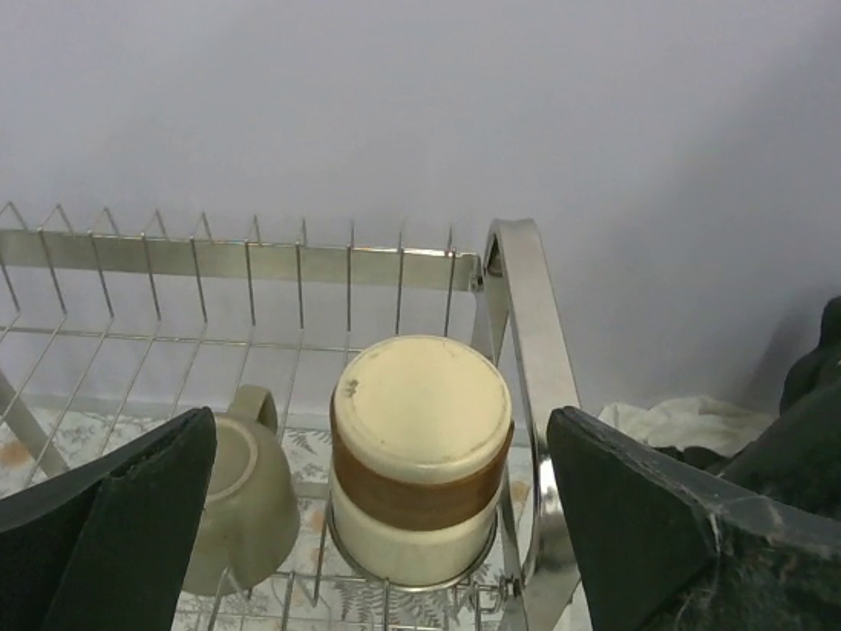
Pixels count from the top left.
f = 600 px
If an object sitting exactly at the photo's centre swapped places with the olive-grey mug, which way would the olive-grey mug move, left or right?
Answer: right
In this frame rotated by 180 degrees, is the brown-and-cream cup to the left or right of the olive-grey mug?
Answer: left
